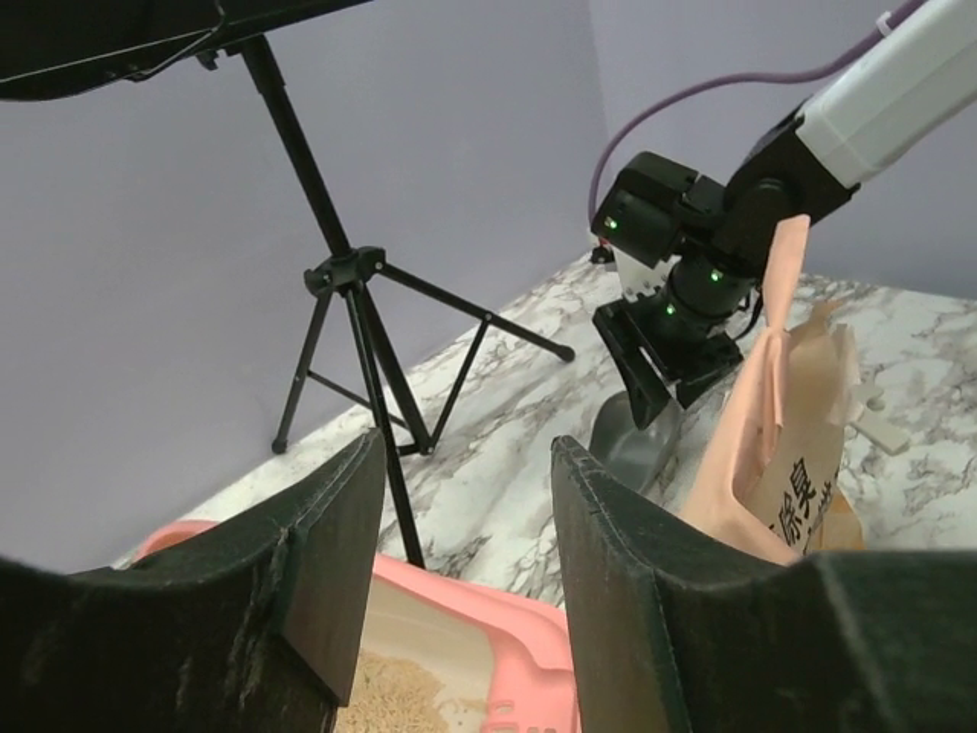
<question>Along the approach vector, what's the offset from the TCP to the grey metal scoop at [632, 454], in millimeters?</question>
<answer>The grey metal scoop at [632, 454] is 226 millimeters ahead.</answer>
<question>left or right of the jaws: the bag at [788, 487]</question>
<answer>Should be right.</answer>
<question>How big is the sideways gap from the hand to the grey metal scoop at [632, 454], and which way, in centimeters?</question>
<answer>14.1 centimeters to the right.</answer>
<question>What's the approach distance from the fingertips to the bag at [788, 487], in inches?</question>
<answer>Approximately 1.9 inches.</answer>
